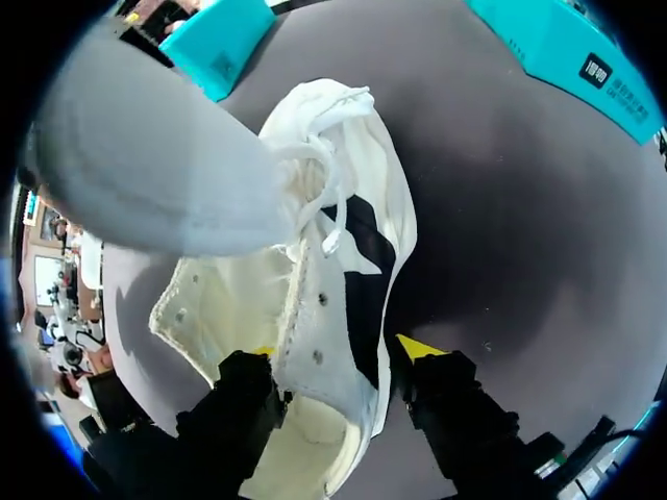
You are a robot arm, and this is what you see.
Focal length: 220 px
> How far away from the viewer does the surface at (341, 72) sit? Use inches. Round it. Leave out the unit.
7
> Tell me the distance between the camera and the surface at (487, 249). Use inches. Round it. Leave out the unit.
5
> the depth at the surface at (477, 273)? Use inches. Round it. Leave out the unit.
5
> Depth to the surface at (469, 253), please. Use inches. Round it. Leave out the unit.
6
